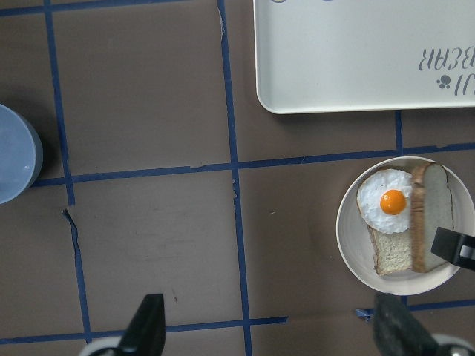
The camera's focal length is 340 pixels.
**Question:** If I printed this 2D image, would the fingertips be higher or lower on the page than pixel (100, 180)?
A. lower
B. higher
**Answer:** A. lower

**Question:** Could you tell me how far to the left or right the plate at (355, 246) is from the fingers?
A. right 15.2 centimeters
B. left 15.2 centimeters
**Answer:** A. right 15.2 centimeters

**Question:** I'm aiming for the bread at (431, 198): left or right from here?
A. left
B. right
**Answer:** B. right

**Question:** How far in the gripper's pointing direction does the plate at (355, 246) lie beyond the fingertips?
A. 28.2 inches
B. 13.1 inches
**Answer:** B. 13.1 inches

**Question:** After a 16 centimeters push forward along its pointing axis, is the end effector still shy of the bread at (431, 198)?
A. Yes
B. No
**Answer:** A. Yes

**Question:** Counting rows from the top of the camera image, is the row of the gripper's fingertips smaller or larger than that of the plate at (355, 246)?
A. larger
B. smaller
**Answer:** A. larger

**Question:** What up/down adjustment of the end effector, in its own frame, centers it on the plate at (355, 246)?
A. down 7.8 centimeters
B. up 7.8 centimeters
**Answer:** A. down 7.8 centimeters

